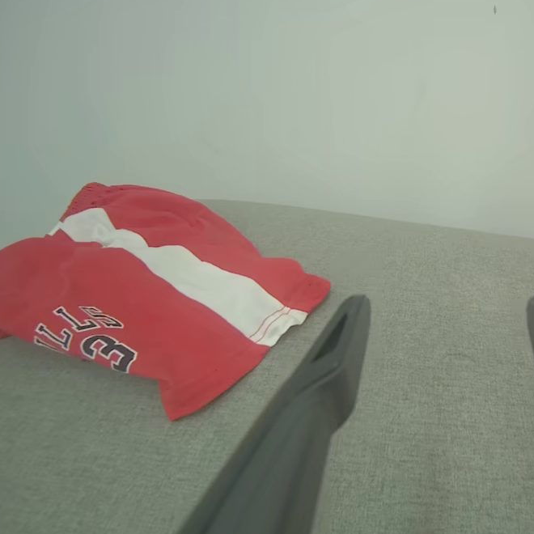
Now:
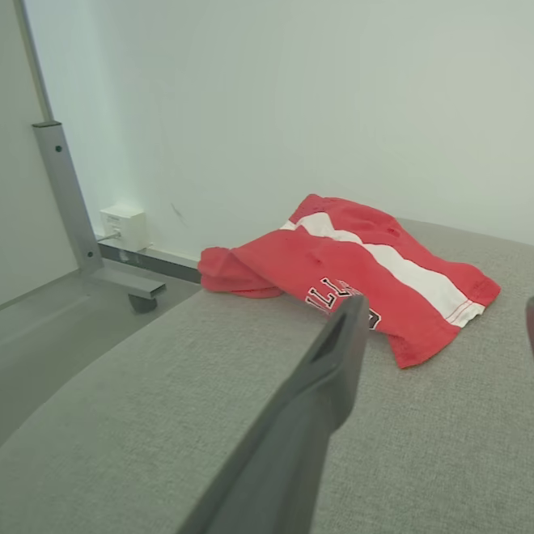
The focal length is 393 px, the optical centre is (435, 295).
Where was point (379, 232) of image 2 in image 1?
[178, 227]
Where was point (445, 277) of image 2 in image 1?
[252, 280]
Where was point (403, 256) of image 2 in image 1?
[199, 257]
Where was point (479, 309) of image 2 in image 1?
[297, 318]
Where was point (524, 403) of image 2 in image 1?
[340, 441]
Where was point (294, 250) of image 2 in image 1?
[33, 269]
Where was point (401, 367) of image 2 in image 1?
[173, 419]
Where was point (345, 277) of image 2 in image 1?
[97, 300]
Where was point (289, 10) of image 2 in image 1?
out of view
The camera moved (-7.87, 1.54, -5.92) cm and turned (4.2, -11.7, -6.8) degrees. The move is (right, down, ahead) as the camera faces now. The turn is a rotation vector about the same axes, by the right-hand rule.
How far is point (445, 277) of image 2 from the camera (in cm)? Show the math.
Match in image 1: (252, 280)
Lens distortion: small
Corrected for the turn = (252, 280) rotated by (-4.2, 11.7, 6.8) degrees = (344, 293)
Shift in x = 344 - 445 = -101 px
Pixels from centre = 344 - 435 = -91 px
Depth = (focal length * move right - pixels from centre * move ahead) / shift = (393 * (-7.87) - (-91) * (-5.92)) / (-101) = (-3092.91 - 538.72) / (-101) = -3631.63 / (-101) = 36.0 cm
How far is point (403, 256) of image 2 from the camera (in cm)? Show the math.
Match in image 1: (199, 257)
Lens distortion: small
Corrected for the turn = (199, 257) rotated by (-4.2, 11.7, 6.8) degrees = (302, 268)
Shift in x = 302 - 403 = -101 px
Pixels from centre = 302 - 435 = -133 px
Depth = (focal length * move right - pixels from centre * move ahead) / shift = (393 * (-7.87) - (-133) * (-5.92)) / (-101) = (-3092.91 - 787.36) / (-101) = -3880.27 / (-101) = 38.4 cm
